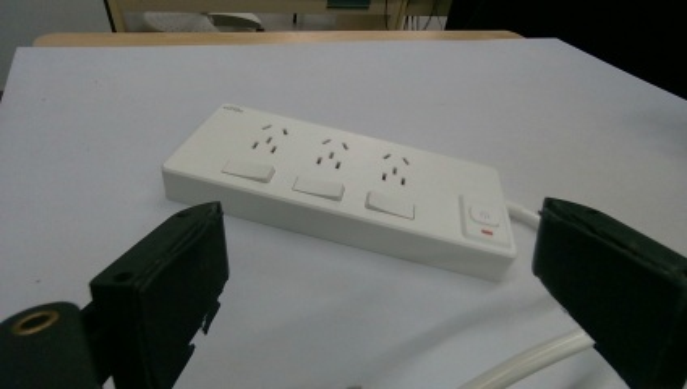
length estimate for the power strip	20.9 centimetres
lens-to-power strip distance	22.0 centimetres
